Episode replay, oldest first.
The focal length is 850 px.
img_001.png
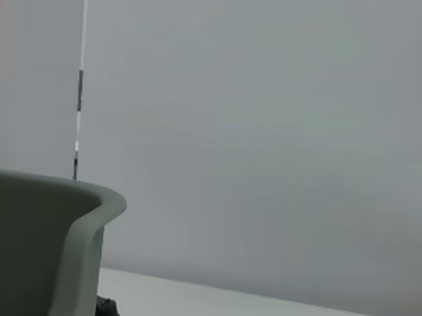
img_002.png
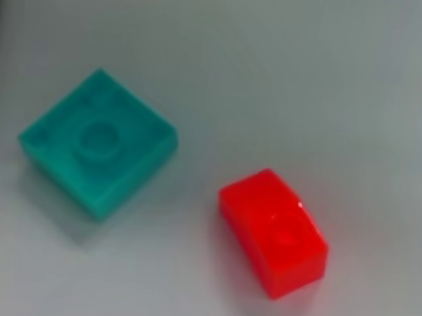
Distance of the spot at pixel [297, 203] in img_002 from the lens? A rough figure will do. 21 cm
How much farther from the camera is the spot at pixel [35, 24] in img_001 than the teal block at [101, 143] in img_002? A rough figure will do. 63 cm
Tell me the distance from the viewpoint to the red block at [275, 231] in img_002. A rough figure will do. 21 cm
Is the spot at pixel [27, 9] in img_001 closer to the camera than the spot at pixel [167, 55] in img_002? no
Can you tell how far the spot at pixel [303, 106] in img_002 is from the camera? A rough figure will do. 25 cm
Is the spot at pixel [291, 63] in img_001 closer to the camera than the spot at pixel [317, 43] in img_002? no
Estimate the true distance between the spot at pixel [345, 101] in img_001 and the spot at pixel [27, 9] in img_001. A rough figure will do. 33 cm
